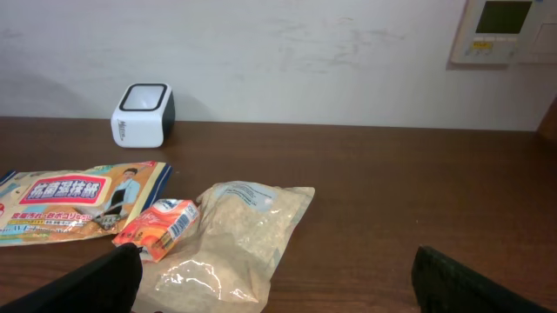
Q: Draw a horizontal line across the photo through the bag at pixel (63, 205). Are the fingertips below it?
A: Yes.
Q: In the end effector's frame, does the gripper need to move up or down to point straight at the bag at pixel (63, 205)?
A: Move down.
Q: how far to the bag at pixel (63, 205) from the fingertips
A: About 34.0 cm straight-line.
